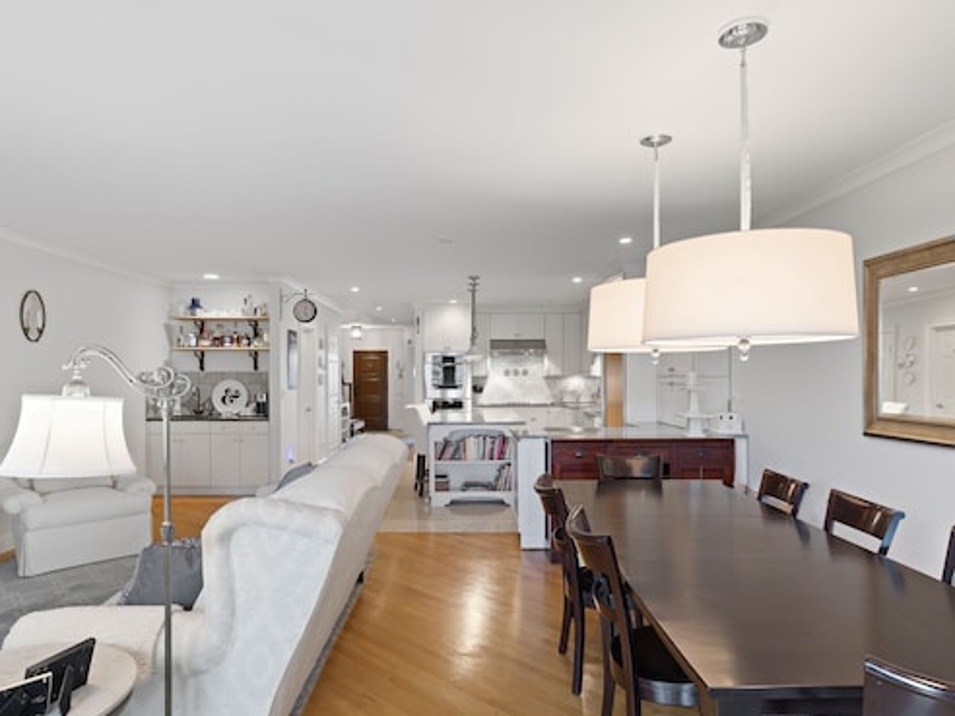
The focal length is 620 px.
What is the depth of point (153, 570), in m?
2.188
